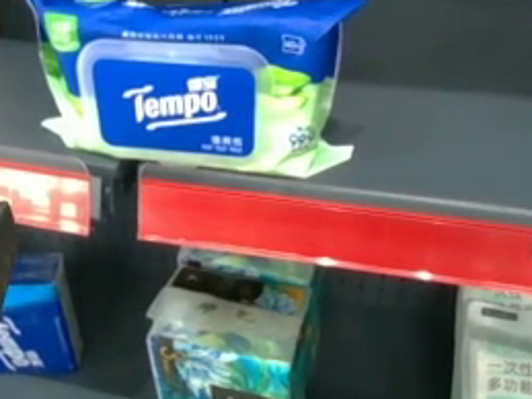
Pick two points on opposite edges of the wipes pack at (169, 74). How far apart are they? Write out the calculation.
Real span ≈ 17.1 cm
Edges: (44, 66), (333, 86)
Span in the image = sqrt((333 - 44)^2 + (86 - 66)^2) = 290 px
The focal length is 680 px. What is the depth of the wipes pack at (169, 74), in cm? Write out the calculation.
Distance from the camera = focal length * real span / span in the image = 680 * 17.1 / 290 = 40.1 cm
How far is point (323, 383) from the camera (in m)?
0.791
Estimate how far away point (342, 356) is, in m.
0.817
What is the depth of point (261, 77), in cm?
37.4
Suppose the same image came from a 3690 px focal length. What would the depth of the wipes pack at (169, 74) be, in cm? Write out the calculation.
Distance from the camera = focal length * real span / span in the image = 3690 * 17.1 / 290 = 217.6 cm
